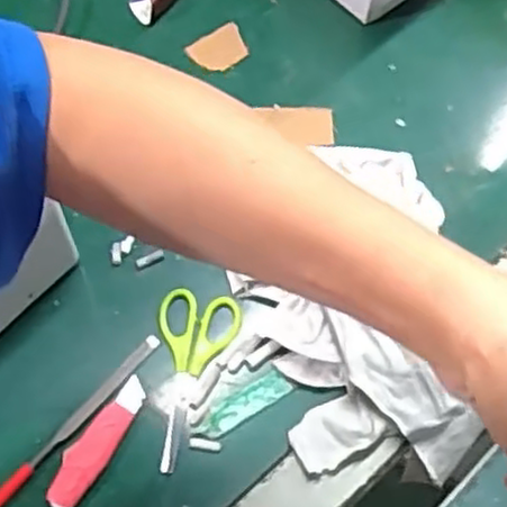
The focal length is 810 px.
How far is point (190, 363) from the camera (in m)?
0.578
